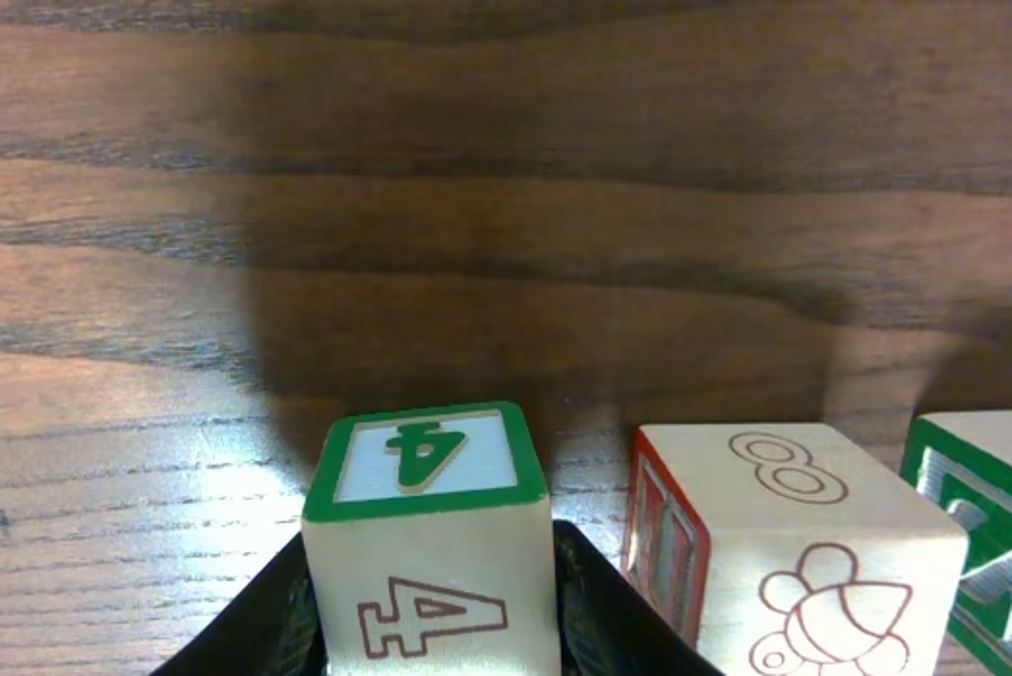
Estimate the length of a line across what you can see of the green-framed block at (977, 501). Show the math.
Physical span ~ 3.5 cm
Edge pixels: (977, 413), (977, 657)
Span in pixels = 657 - 413 = 244 px
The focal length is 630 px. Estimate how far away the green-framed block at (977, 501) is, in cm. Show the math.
Distance = focal length * physical span / span in pixels = 630 * 3.5 / 244 = 9.0 cm
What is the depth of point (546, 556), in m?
0.075
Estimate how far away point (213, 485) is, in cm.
10.5
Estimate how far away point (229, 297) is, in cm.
9.5
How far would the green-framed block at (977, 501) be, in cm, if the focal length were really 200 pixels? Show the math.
Distance = focal length * physical span / span in pixels = 200 * 3.5 / 244 = 2.9 cm
